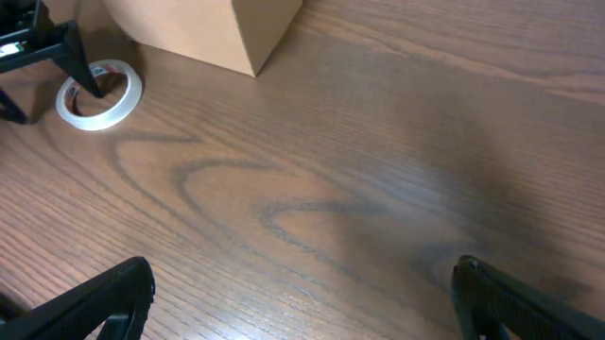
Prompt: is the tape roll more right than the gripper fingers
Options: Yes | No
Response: No

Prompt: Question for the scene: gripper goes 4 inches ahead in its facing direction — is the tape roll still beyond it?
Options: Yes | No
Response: Yes

